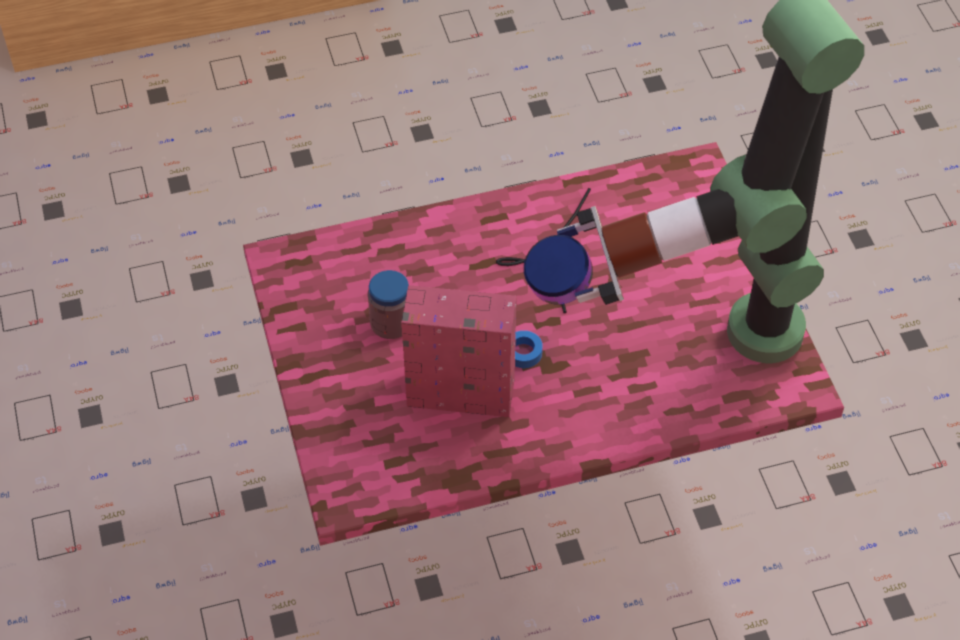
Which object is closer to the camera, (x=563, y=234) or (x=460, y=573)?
(x=563, y=234)

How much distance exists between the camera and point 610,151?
384.9 cm

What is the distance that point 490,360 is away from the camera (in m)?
2.407

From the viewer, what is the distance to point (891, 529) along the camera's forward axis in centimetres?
329.5

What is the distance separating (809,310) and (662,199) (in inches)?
36.96

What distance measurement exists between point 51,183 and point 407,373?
1.614 meters

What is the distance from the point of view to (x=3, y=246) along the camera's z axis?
3.695 metres

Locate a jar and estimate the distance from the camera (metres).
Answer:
(387, 303), 2.525 metres

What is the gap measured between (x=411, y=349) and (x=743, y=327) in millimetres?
504

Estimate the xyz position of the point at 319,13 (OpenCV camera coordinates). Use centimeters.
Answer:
(-37.4, -71.3, 410.1)

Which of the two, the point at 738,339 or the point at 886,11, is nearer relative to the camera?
the point at 738,339

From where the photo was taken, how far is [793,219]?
7.149ft

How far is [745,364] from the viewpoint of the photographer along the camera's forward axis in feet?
8.435

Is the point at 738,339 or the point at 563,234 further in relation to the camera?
the point at 738,339

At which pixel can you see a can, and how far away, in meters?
[558, 269], 2.224 meters

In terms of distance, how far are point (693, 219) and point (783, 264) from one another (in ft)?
0.919

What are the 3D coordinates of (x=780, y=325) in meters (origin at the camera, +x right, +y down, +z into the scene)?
(0.432, 0.008, 2.535)

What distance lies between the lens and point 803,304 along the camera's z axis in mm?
3603

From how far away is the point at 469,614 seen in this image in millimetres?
3193
